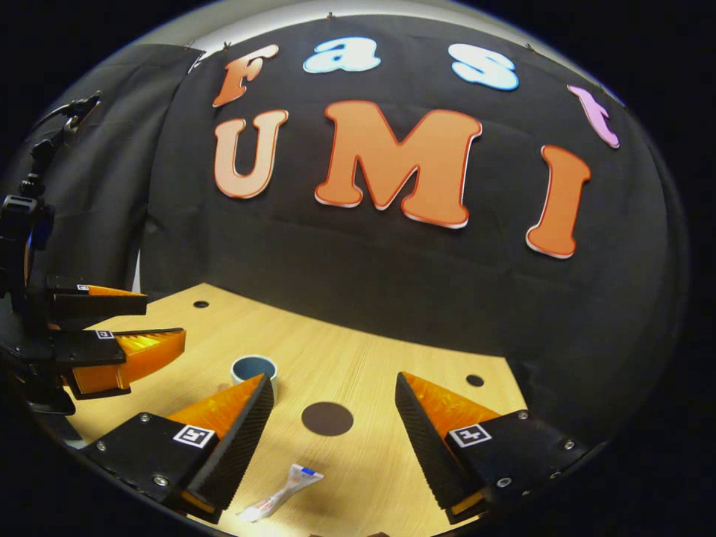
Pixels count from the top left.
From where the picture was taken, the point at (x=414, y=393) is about 11.8 cm away.
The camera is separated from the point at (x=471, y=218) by 46.0 cm.
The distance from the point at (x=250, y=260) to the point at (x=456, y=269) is 58.7 cm.
